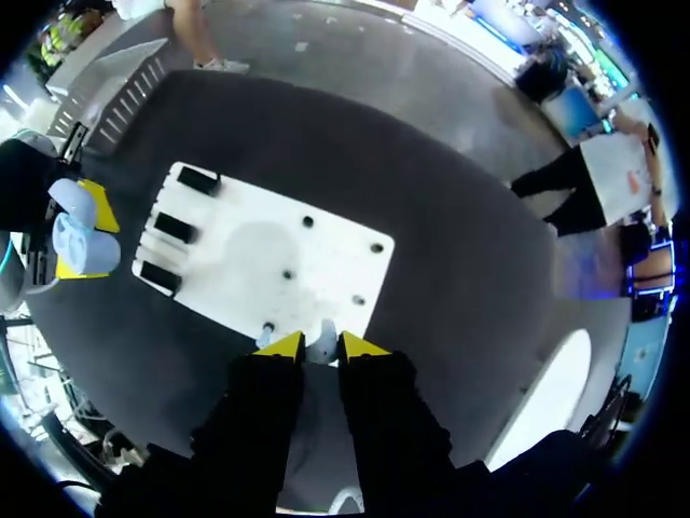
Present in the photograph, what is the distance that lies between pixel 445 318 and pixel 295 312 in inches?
7.32

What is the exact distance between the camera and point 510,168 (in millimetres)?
1161

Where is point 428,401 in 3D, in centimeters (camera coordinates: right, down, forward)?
(13.3, 20.6, 24.2)

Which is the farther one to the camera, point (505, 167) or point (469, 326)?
point (505, 167)

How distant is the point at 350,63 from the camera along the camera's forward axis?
113.2cm

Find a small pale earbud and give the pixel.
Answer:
[321,341]

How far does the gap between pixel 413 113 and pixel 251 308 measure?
1382mm

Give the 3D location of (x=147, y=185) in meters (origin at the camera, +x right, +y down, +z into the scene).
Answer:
(-0.255, -0.092, 0.230)

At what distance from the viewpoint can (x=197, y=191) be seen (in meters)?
0.23

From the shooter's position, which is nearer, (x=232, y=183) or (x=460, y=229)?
(x=232, y=183)

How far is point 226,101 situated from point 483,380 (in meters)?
0.57

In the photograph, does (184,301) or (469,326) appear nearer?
(184,301)

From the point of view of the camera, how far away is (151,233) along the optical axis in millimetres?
223

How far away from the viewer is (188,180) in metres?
0.21

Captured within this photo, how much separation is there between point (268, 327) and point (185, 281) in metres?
0.11

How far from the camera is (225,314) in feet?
0.75

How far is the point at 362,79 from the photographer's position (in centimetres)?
112.1

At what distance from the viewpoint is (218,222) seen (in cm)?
23.5
